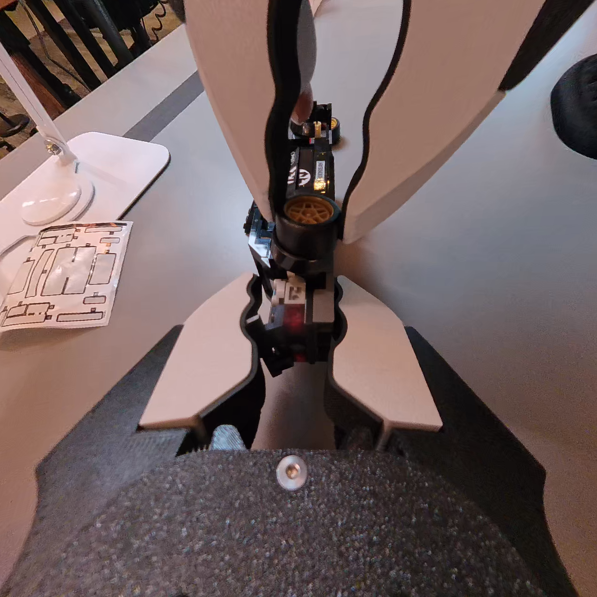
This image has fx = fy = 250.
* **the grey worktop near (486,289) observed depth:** 16.8 cm.
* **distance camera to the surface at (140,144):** 29.8 cm.
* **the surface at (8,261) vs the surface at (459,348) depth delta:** 8.9 cm.
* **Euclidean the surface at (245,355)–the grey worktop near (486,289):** 16.7 cm.
